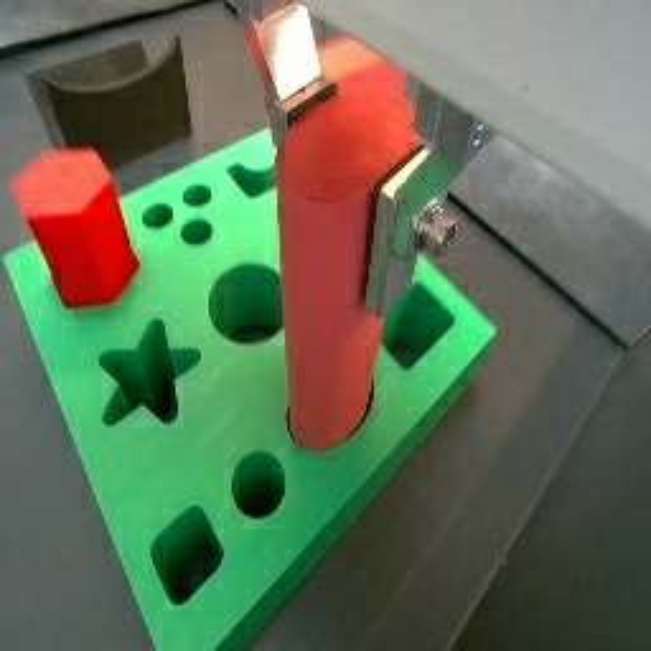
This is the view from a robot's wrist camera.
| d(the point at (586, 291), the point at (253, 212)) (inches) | 11 |
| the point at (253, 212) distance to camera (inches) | 12 |
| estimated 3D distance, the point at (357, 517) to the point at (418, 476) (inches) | 2 |
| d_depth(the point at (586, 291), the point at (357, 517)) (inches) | 4 |
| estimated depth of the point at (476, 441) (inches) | 11 |
